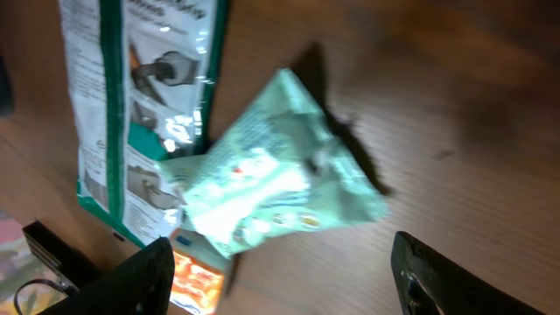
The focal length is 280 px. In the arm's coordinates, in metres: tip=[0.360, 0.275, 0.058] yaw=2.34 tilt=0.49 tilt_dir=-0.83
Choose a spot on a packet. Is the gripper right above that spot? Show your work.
Packet: pixel (278, 183)
Going straight down, the gripper lands at: (322, 200)
Error right in the picture ≈ -0.018 m
Error up in the picture ≈ 0.007 m
Picture right, in the arm's axes = (cos(yaw), sin(yaw)) = (cos(2.34), sin(2.34)) = (-0.696, 0.718)
Picture up, in the arm's axes = (-sin(yaw), cos(yaw)) = (-0.718, -0.696)
Move = error right × picture right + error up × picture up = -0.018 × (-0.696, 0.718) + 0.007 × (-0.718, -0.696) = (0.008, -0.018) m
New position = tip + move = (0.360, 0.275) + (0.008, -0.018) = (0.368, 0.257) m
Distance to move = √(0.008² + (-0.018)²) = 0.01970 m
Lined up (within 0.02 m)? 0.01970 < 0.02, so yes
